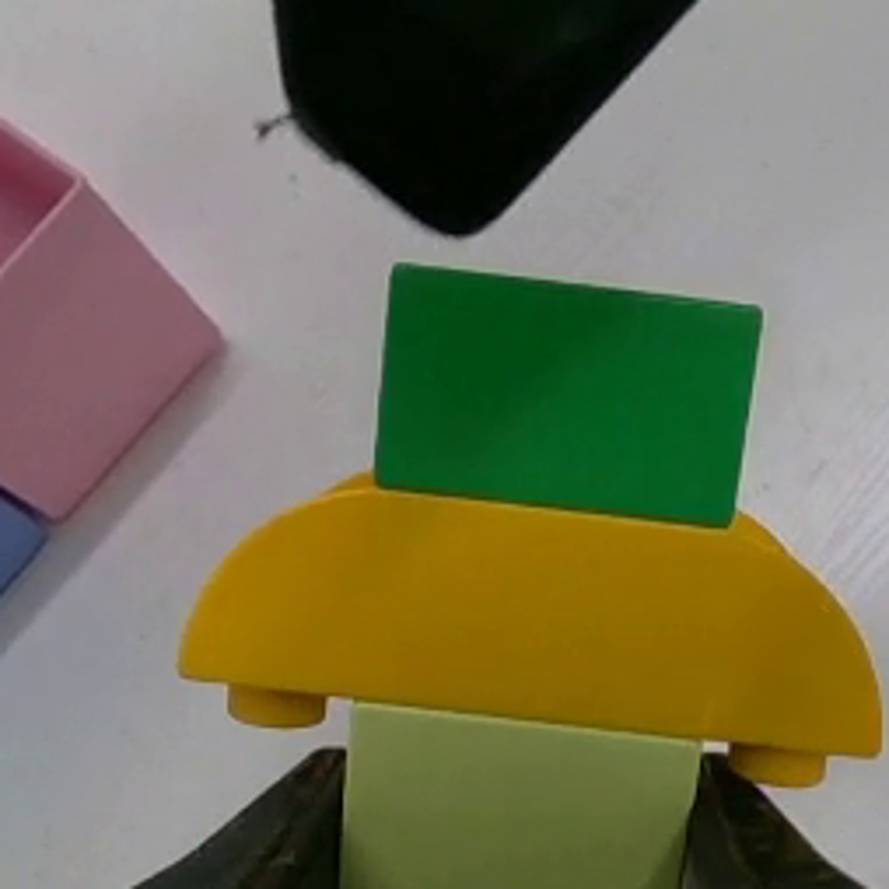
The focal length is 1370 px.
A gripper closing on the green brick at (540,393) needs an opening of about 0.7 inches.
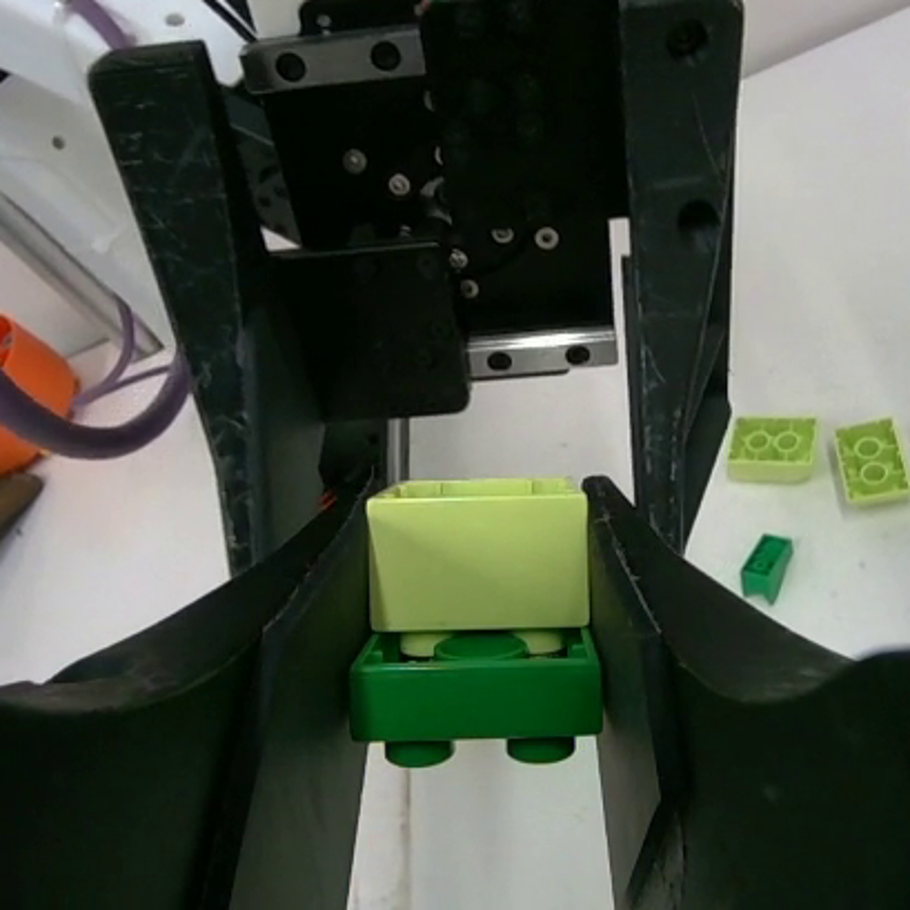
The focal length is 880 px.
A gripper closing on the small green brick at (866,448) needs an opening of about 1.3 inches.
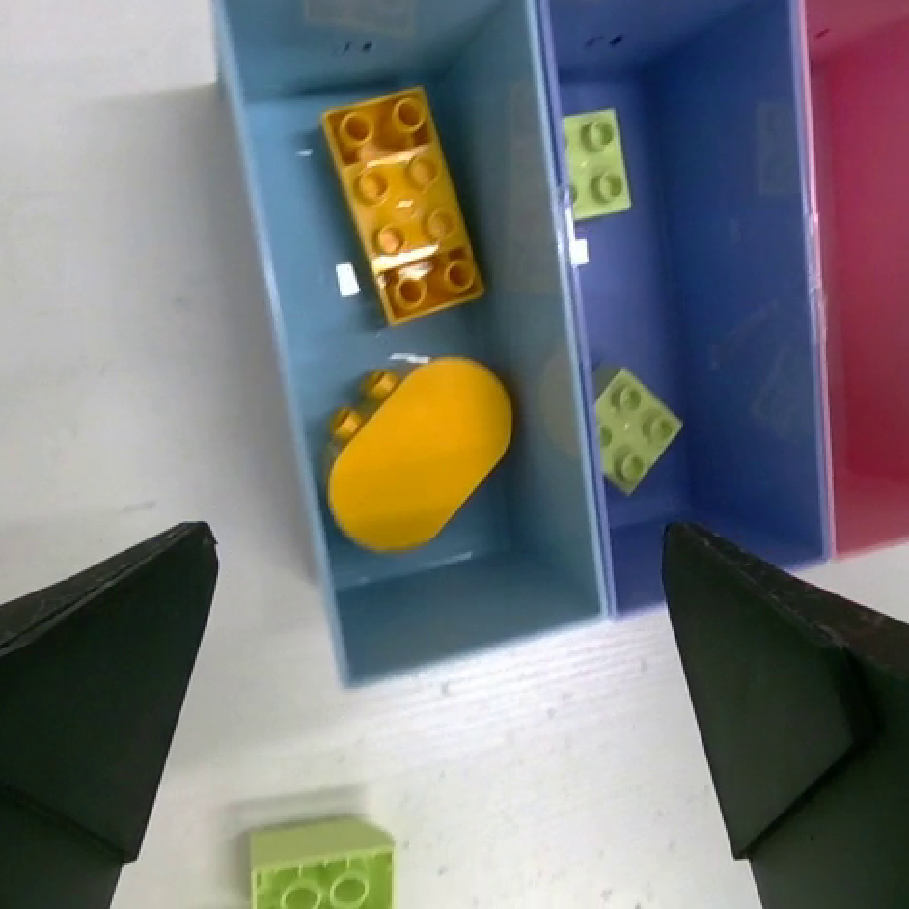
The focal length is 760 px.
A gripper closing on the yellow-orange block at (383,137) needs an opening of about 1.2 inches.
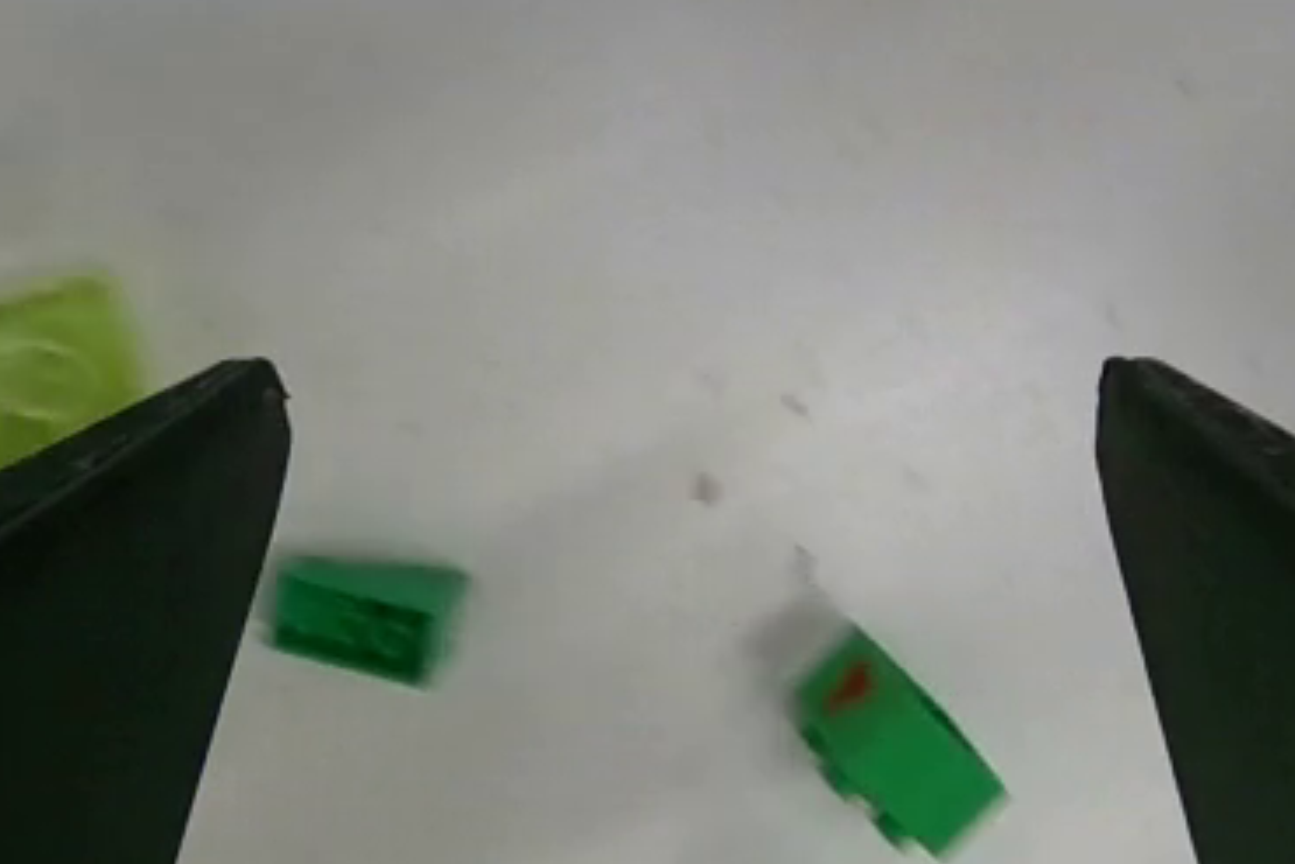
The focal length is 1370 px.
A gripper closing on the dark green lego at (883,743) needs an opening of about 0.9 inches.
